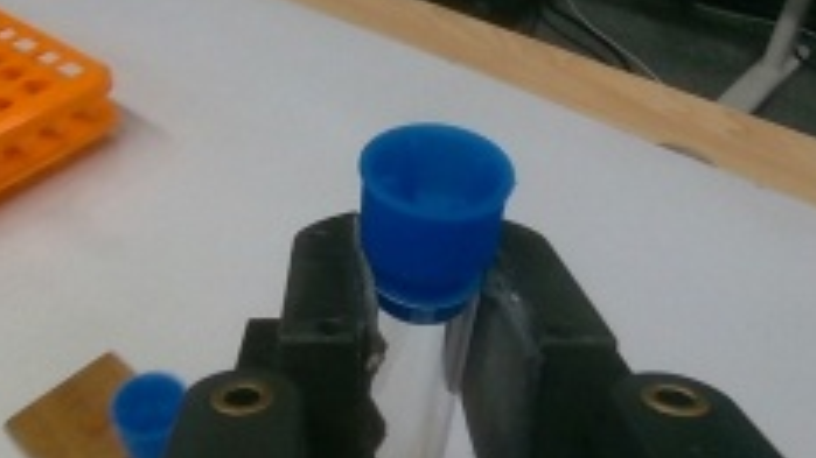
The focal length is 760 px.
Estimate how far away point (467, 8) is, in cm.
172.5
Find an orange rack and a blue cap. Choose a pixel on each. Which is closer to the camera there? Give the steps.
Orange rack: pixel (12, 106), depth ~ 38.9 cm
Blue cap: pixel (145, 400), depth ~ 16.0 cm
Comparison: 16.0 < 38.9
Closer to the camera: blue cap
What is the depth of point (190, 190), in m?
0.41
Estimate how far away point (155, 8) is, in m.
0.57
